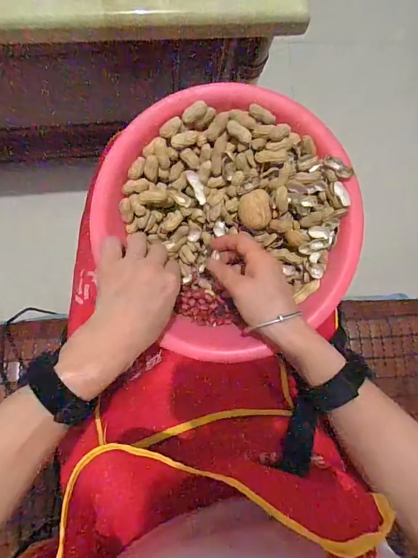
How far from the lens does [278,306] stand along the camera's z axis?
12.18 inches

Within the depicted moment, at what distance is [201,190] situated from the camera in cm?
35.3

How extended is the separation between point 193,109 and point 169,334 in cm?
22.6

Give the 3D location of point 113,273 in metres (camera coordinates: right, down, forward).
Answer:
(-0.085, -0.005, 0.301)

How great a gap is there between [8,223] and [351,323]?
83.9 centimetres

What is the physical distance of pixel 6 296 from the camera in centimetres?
85.6

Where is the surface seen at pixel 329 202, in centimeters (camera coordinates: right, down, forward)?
(12.2, -7.8, 34.4)

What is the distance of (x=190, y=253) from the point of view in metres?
0.380

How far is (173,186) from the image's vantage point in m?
0.353

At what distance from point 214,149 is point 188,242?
10.1 cm

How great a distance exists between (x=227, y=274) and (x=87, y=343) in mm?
145

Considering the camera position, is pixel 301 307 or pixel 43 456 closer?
pixel 43 456

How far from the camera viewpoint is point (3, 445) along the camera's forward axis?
0.244 m

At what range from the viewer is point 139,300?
0.289 meters

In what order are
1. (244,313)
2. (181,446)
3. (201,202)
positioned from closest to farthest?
(181,446) < (244,313) < (201,202)

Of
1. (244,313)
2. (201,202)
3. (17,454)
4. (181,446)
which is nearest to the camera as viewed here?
(17,454)

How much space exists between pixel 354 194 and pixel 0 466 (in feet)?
1.246

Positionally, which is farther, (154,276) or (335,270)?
(335,270)

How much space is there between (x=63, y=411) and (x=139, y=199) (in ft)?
0.679

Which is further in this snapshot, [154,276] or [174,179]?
[174,179]

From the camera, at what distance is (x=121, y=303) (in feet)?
0.934

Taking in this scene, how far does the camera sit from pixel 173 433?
0.298 metres

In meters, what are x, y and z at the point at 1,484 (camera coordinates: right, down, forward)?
(-0.145, 0.144, 0.237)
